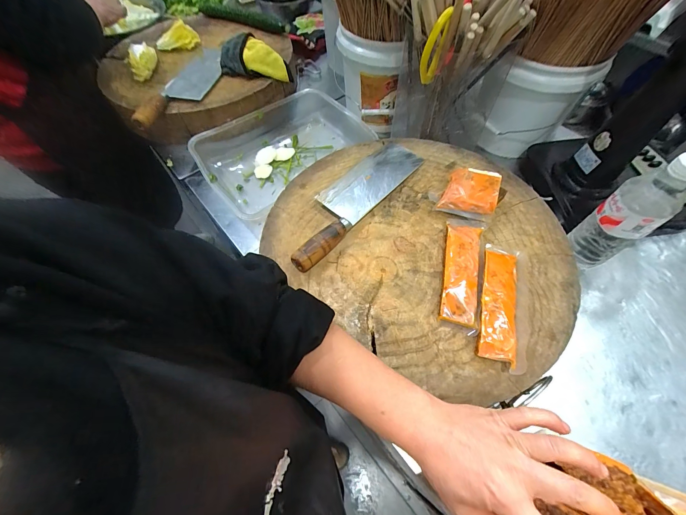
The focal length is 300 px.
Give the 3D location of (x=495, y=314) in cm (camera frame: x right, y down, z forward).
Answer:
(18.9, 7.0, 36.8)

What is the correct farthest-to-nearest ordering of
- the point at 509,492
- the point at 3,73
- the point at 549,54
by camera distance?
the point at 3,73 > the point at 549,54 > the point at 509,492

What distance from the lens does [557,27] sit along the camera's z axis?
43.3 cm

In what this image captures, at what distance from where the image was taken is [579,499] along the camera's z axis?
208mm

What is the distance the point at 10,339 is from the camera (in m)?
0.127

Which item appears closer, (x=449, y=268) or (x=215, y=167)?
(x=449, y=268)

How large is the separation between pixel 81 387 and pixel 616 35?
714 millimetres

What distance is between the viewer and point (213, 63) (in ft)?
2.288

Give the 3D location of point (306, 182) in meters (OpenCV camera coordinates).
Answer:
(-0.064, -0.131, 0.517)

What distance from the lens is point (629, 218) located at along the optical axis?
1.328ft

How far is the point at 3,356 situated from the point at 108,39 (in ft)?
3.168

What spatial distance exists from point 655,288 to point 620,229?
0.186 metres

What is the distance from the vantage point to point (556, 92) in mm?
521

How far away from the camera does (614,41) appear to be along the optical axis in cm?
44.3

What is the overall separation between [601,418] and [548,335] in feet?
0.568

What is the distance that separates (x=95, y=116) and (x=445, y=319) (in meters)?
0.784

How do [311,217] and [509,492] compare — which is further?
[311,217]

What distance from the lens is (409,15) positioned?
18.27 inches

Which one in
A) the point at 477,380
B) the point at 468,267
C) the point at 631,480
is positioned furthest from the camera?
the point at 468,267

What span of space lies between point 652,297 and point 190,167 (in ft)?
3.001

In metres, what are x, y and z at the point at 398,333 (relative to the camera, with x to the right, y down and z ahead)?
(0.071, 0.098, 0.383)

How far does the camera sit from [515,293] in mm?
383

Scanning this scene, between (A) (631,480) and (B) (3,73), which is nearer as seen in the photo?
(A) (631,480)
